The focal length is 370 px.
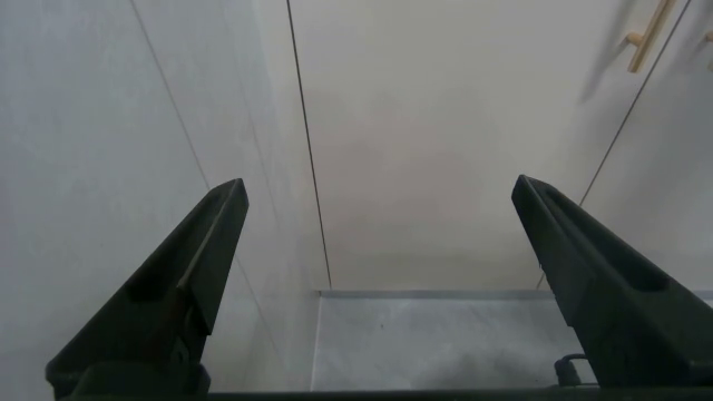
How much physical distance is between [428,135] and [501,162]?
0.396 ft

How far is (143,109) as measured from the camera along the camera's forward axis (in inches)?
7.35

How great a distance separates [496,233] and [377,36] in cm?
39.4

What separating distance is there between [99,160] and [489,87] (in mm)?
427

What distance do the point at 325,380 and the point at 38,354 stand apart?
62.1 cm

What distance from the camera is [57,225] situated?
0.444ft

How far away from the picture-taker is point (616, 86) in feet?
1.481

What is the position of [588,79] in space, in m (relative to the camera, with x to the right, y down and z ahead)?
(0.286, -0.156, 0.446)

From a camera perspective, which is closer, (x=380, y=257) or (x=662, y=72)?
(x=662, y=72)

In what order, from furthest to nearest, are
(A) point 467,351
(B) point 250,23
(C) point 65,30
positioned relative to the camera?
(A) point 467,351 → (B) point 250,23 → (C) point 65,30

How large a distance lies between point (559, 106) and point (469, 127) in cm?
11.5

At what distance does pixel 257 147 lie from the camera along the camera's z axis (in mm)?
386

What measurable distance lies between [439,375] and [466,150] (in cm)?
43.8

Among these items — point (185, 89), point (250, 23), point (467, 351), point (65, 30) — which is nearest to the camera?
point (65, 30)

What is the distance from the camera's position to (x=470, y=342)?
74.1 cm

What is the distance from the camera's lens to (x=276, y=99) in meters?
0.472

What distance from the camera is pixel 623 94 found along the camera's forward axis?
45.8 centimetres

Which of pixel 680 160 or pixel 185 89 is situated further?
pixel 680 160

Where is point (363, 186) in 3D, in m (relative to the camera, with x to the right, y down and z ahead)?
(0.012, -0.031, 0.571)

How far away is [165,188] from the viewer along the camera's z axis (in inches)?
8.11

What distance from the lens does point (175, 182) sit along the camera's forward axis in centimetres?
21.7

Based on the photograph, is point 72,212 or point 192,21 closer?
point 72,212

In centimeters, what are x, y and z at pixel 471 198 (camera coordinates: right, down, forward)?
(18.5, -1.2, 58.5)
